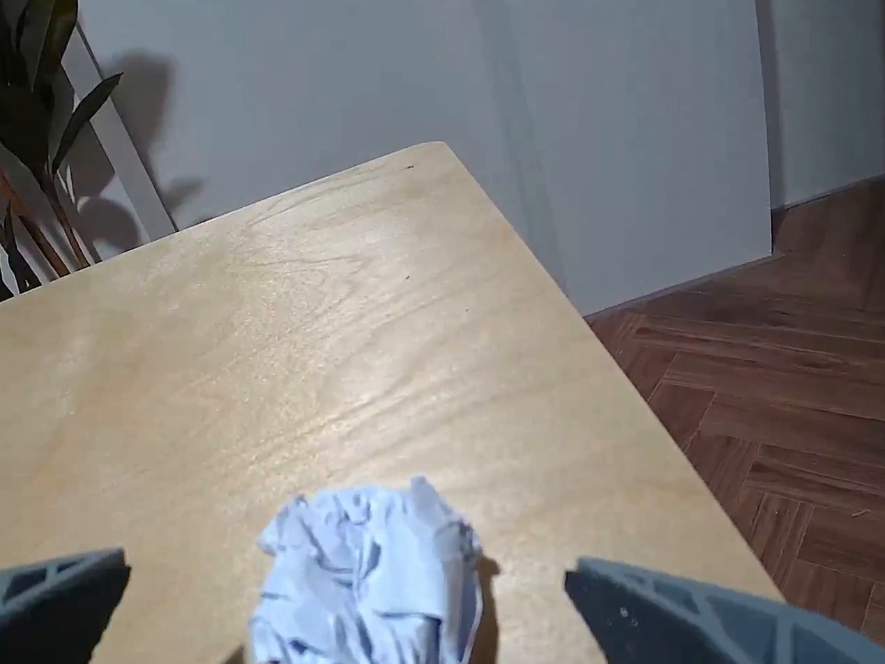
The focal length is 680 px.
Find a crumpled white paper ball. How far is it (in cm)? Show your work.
Location: (366, 622)
Edges: (251, 648), (480, 617)
Size in the image = sqrt((480 - 251)^2 + (648 - 617)^2) = 231 px
Actual size: about 3.9 cm
Depth = focal length * actual size / size in the image = 680 * 3.9 / 231 = 11.5 cm
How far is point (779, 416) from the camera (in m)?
1.08
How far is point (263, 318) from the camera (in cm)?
26.7
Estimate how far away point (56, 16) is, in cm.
108.5
